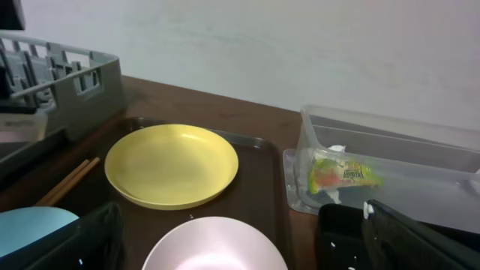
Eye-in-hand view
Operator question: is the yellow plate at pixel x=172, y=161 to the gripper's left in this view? yes
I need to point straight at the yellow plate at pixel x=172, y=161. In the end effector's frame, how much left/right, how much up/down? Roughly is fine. left by 0.10 m, down by 0.12 m
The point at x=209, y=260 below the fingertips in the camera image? yes
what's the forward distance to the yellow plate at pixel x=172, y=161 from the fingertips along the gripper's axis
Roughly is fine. 0.25 m
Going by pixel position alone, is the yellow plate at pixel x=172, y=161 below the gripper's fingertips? no
